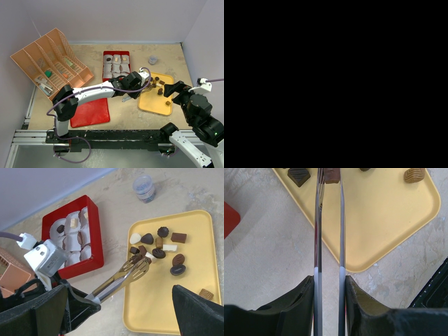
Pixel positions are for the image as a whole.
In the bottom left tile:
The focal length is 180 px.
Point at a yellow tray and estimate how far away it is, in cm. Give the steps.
Pixel: (166, 296)
Edges: (162, 216), (174, 334)
Size in the image = sqrt((174 - 162)^2 + (334 - 216)^2) = 119 px
Actual size ≈ 30.9 cm
Distance = focal length * actual size / size in the image = 180 * 30.9 / 119 = 46.7 cm
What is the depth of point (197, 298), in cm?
10.8
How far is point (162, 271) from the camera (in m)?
0.455
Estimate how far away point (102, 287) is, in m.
0.378
